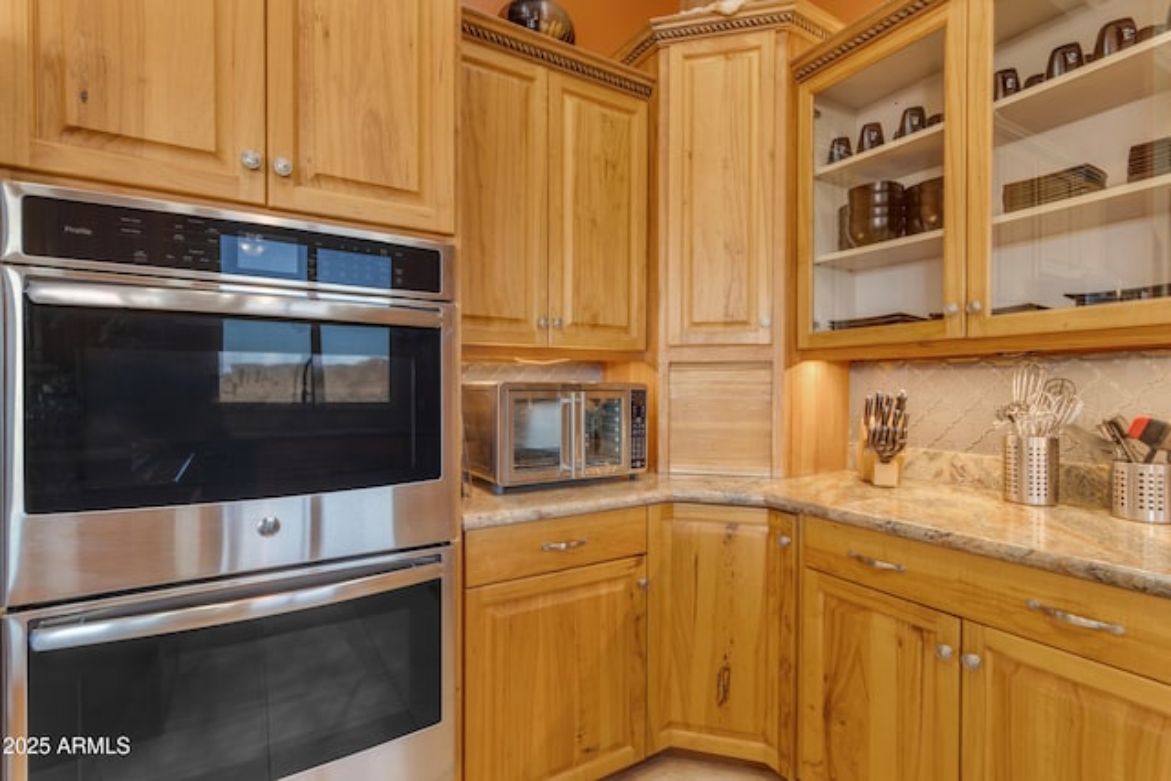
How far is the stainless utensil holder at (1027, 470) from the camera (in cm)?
152.4
